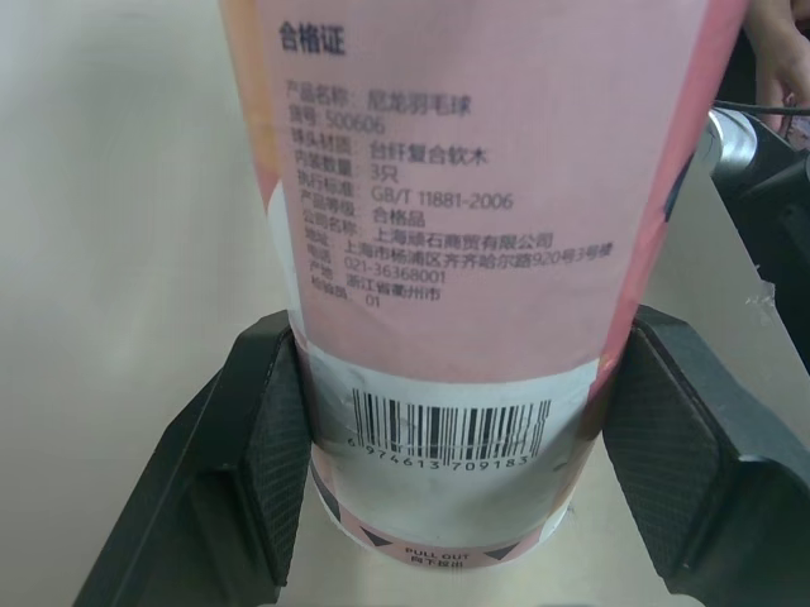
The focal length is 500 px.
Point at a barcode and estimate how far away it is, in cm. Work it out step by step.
Pixel: (448, 435)
Edges: (355, 424), (542, 434)
Span in the image = √((542 − 355)² + (434 − 424)²) = 187 px
Real span ≈ 2.6 cm
Distance = focal length × real span ÷ span in the image = 500 × 2.6 ÷ 187 = 7.0 cm
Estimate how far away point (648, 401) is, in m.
0.07
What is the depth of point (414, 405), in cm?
6.3
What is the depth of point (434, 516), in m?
0.08
